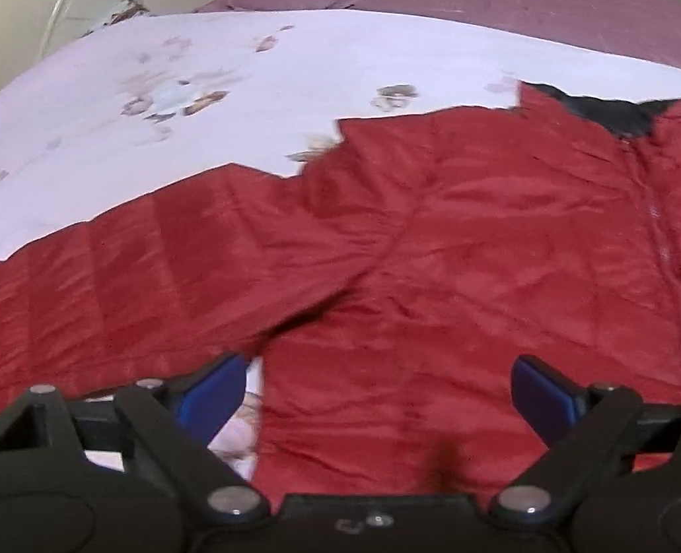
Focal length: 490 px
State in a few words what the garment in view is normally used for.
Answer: Keeping the wearer warm
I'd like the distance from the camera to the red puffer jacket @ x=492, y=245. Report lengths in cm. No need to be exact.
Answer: The red puffer jacket @ x=492, y=245 sits about 28 cm away.
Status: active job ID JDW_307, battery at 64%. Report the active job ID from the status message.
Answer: The active job ID is JDW_307.
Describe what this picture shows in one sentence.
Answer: A red quilted jacket is spread out on a pale floral-patterned cloth, with a black gripper with blue finger pads in the foreground.
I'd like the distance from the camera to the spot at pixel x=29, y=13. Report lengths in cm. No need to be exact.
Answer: About 81 cm.
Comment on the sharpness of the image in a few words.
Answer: Somewhat soft and grainy
